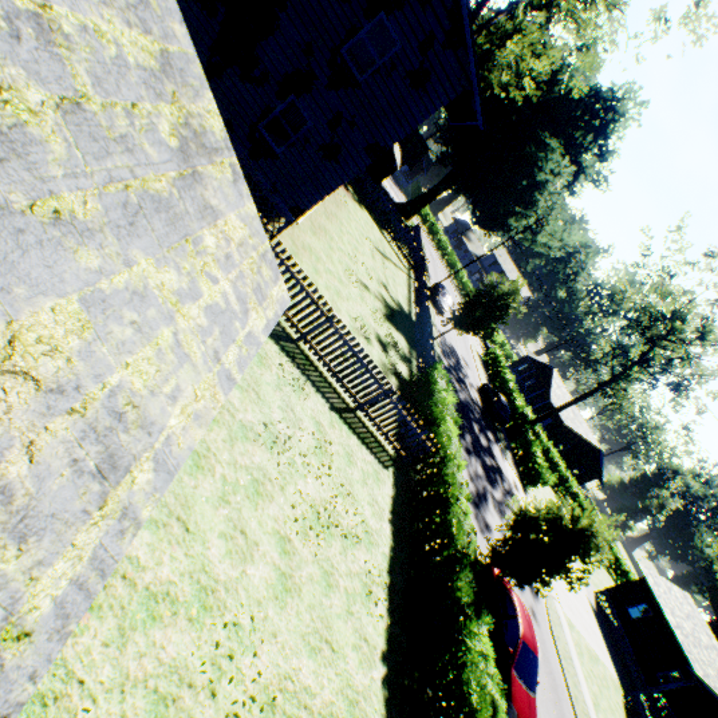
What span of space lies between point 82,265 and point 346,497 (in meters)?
10.5

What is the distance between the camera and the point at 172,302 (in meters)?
2.28

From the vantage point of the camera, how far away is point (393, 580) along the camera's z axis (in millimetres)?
11479

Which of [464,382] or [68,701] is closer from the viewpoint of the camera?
[68,701]

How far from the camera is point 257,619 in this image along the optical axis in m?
7.34

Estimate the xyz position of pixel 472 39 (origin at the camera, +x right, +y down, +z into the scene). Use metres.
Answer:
(3.25, -9.14, 12.49)

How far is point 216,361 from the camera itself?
2.57 meters

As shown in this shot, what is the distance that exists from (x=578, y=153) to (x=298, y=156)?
47.0 m

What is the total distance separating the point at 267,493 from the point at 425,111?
1253 centimetres

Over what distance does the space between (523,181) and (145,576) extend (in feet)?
152

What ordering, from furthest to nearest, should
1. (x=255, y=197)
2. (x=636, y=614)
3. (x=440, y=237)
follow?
(x=440, y=237), (x=636, y=614), (x=255, y=197)

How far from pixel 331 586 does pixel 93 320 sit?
9179mm

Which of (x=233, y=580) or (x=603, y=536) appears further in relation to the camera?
(x=603, y=536)

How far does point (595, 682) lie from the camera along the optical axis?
76.5 feet

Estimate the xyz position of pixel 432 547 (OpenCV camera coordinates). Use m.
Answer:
(2.21, 5.67, 12.73)

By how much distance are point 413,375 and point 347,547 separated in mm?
12360

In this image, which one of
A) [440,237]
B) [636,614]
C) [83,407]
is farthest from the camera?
[440,237]

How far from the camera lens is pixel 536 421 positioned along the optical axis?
143ft

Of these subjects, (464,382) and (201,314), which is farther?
(464,382)

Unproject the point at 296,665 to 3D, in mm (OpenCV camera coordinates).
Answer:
(-1106, 5470, 7525)

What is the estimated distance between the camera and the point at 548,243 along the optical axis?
53622mm

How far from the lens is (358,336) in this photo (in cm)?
1888

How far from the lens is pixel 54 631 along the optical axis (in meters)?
1.33
